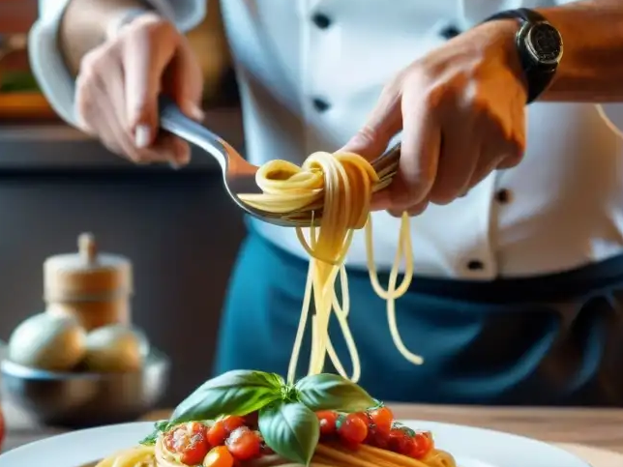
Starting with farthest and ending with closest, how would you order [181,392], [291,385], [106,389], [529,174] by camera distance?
[181,392] > [529,174] > [106,389] > [291,385]

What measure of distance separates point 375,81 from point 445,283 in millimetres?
267

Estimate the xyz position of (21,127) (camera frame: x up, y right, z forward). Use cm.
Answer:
(22, -61, 294)

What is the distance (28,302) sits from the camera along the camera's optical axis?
10.4 feet

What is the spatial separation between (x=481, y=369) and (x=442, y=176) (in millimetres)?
625

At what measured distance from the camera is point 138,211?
3121 millimetres

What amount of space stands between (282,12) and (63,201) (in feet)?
4.66

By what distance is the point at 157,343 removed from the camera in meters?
3.17

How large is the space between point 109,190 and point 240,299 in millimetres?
1220

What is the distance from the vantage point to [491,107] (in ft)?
3.90

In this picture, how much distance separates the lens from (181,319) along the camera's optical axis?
10.4ft

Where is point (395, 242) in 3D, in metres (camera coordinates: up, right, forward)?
(-0.01, 0.10, 1.73)

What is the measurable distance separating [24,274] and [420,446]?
7.17 ft

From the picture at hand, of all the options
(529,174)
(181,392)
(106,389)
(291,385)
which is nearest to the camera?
(291,385)

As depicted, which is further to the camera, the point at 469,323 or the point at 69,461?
the point at 469,323

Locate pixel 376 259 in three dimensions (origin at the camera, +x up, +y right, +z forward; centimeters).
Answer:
(-3, 8, 177)

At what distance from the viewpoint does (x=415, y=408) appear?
5.11 feet

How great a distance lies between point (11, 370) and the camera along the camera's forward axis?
4.79 ft

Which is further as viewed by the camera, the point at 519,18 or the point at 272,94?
the point at 272,94

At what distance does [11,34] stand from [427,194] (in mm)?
2570

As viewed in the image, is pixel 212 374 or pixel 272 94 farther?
pixel 212 374

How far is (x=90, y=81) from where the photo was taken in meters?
1.61

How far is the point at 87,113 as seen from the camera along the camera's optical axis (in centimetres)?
164
